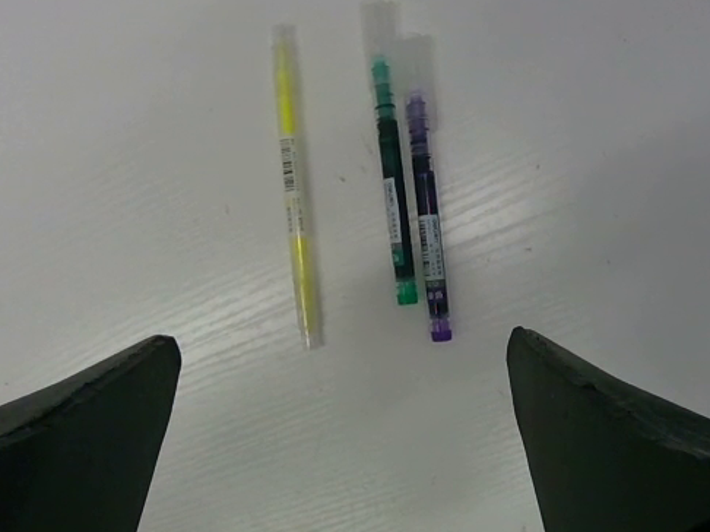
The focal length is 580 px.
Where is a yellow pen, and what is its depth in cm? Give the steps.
Pixel: (282, 34)
Opposite edges: (281, 25), (309, 348)
Span in the image = sqrt((309 - 281)^2 + (348 - 25)^2) = 324 px
True span ≈ 15.4 cm
Depth = focal length * true span / span in the image = 580 * 15.4 / 324 = 27.6 cm
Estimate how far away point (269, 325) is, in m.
0.276
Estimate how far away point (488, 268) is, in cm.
26.5
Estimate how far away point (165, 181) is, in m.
0.281
